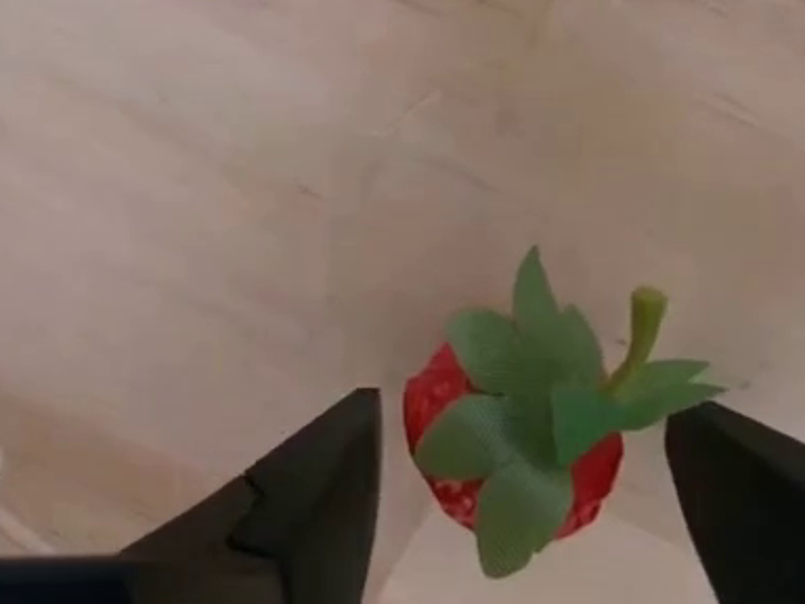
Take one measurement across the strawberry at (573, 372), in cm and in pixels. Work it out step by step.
True size: about 4.7 cm
Opposite edges: (438, 497), (661, 293)
Size in the image = sqrt((661 - 438)^2 + (497 - 293)^2) = 302 px
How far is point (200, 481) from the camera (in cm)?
13.1
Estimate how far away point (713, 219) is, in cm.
10.2
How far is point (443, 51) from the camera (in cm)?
9.9
